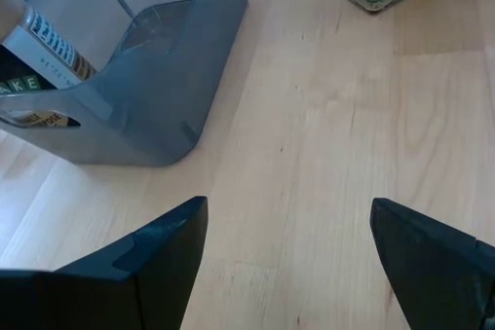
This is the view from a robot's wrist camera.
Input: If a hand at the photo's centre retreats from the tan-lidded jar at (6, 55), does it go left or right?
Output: right
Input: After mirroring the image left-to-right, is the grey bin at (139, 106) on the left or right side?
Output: right
